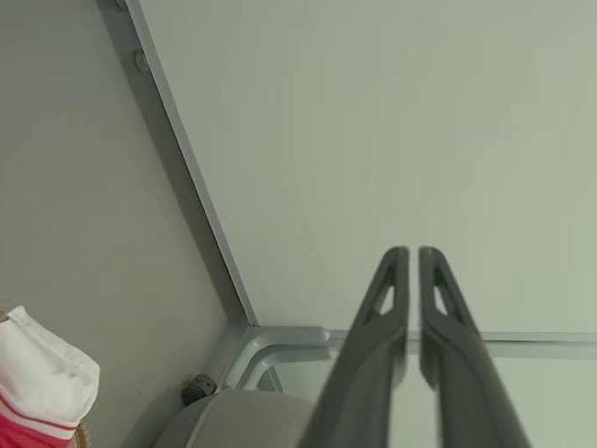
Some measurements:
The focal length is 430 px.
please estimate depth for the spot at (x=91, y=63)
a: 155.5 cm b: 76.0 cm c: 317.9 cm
b
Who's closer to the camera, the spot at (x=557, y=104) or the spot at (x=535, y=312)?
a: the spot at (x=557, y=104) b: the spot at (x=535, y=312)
a
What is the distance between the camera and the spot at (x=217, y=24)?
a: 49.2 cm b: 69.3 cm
b
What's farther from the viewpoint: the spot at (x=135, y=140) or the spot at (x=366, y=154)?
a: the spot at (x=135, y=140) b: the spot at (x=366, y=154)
a
